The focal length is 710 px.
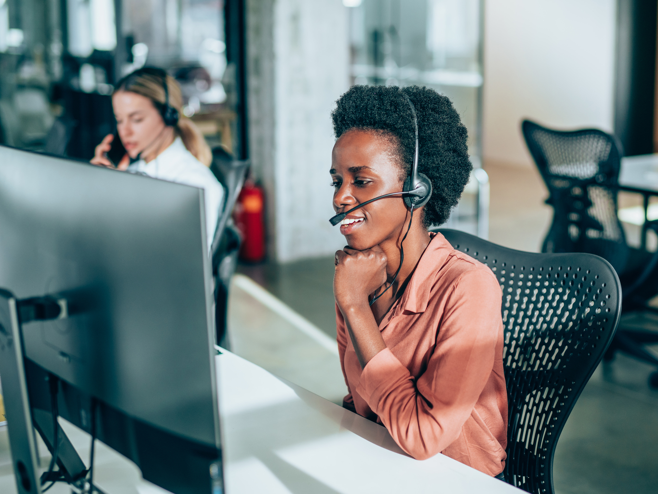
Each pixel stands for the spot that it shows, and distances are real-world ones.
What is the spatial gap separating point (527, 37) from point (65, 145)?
6192 millimetres

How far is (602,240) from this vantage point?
2.87 m

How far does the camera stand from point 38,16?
4.68 m

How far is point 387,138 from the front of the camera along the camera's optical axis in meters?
1.21

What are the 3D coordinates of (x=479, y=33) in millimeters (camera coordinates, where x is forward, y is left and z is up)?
(5110, -1084, 1537)

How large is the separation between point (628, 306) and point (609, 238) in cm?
30

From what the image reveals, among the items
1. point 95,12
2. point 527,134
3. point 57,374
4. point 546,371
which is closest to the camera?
point 57,374

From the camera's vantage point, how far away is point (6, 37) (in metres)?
4.65

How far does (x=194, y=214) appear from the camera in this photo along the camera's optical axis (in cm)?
71

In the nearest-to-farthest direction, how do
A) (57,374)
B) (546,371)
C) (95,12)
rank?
1. (57,374)
2. (546,371)
3. (95,12)

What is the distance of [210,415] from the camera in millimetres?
756

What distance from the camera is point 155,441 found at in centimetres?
83

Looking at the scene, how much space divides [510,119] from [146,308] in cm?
808

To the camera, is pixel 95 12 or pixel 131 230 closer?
pixel 131 230

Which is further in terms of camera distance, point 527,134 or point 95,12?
point 95,12

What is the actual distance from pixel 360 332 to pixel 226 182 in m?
1.23

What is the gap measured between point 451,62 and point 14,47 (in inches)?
117

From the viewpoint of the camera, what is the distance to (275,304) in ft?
12.7

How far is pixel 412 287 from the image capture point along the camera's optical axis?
3.90 ft

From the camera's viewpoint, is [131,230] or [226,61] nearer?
[131,230]

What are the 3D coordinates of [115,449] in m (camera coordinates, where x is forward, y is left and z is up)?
(0.90, 0.27, -0.26)

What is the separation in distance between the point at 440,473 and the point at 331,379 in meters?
1.87

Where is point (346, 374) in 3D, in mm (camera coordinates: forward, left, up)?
(1290, -32, -231)
